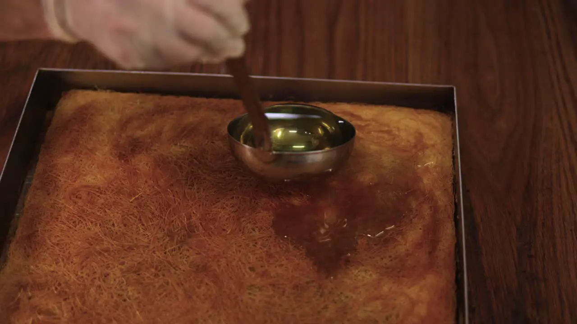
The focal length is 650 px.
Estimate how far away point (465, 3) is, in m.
0.700
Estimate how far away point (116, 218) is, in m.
0.536
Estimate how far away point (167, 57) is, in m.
0.409
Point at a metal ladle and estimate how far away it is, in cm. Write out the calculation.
Position in the image: (286, 135)
Edge pixels: (241, 114), (344, 162)
Span in the image = √((344 − 241)² + (162 − 114)²) = 114 px
True span ≈ 9.3 cm
Distance from the camera = focal length × true span / span in the image = 650 × 9.3 / 114 = 53.0 cm
